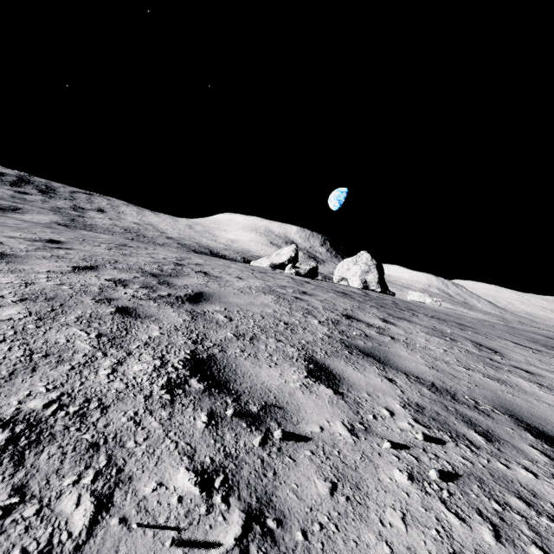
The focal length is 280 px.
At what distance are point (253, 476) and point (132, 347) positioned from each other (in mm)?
1356

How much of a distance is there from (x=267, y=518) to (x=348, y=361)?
2060mm

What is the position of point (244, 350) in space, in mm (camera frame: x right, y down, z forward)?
(-298, 672, 2545)

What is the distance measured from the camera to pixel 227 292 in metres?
5.20

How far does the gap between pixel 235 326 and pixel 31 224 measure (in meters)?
13.7

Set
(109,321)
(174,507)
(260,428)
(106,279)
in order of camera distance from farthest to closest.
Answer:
(106,279)
(109,321)
(260,428)
(174,507)

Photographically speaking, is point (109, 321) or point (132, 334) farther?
point (109, 321)

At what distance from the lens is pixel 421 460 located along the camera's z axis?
158 cm

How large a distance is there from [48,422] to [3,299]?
1.86 m

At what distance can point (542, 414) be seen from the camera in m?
2.79

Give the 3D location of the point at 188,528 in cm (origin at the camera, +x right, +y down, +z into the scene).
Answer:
(-30, 86, 94)

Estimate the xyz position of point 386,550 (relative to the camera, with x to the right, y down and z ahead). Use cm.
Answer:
(40, 101, 102)

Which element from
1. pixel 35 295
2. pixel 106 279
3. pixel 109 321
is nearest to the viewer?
pixel 109 321

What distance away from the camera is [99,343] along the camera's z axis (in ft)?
6.66

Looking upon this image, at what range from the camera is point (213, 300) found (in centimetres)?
416

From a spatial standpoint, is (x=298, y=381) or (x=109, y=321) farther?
(x=109, y=321)

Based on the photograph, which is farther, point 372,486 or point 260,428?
point 260,428

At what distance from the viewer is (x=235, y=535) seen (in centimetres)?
96

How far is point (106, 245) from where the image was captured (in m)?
9.61

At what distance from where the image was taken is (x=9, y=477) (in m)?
0.97

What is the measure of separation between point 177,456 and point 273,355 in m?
1.43

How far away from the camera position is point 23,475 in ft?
3.25

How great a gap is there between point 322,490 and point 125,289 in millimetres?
3390
